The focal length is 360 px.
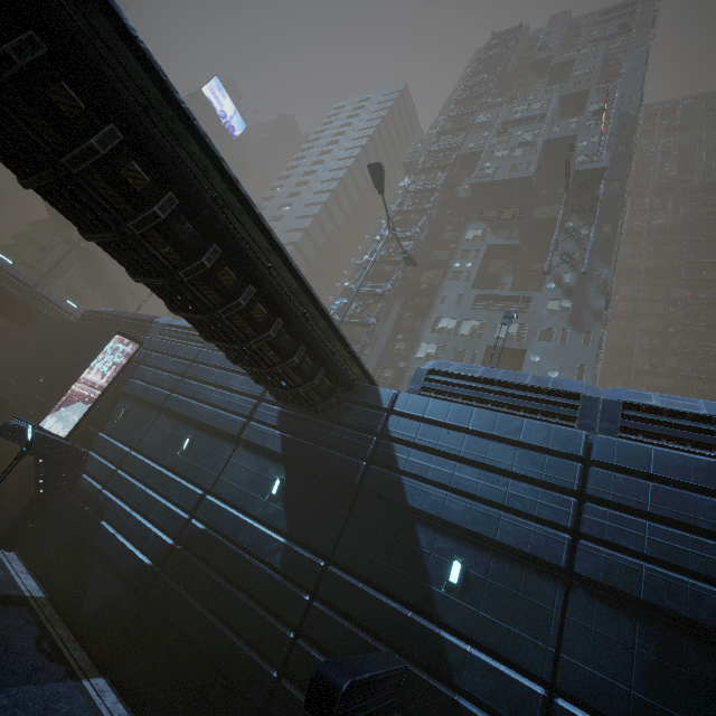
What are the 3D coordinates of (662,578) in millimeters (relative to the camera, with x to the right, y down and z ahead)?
(6563, 4757, 7707)

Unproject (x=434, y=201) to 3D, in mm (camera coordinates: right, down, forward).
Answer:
(8375, -17056, 39125)

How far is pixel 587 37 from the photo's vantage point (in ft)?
168

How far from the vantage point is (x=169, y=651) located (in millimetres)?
11180

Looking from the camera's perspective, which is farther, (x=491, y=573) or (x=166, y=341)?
(x=166, y=341)

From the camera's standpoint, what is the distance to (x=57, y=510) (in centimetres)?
1700

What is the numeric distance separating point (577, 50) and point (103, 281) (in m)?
69.9

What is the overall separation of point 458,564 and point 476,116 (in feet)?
173

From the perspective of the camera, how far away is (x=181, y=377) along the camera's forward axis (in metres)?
19.1

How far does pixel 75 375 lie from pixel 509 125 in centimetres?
4869

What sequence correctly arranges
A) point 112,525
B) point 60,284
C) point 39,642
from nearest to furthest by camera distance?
point 39,642
point 112,525
point 60,284

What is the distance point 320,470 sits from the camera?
12484mm

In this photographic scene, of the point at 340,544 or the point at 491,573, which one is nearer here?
the point at 491,573

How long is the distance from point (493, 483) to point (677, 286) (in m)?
60.6

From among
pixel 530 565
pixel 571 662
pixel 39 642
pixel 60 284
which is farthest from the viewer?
pixel 60 284

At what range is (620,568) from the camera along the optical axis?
26.4 feet

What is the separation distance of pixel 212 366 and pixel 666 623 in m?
18.5

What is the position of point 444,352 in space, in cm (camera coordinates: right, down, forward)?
(739, -43, 3052)

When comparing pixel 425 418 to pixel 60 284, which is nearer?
pixel 425 418

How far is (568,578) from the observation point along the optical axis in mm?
8625

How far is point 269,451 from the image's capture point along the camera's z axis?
1390cm

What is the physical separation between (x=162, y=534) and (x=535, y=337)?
27027mm

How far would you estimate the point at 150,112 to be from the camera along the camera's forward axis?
6.96 metres
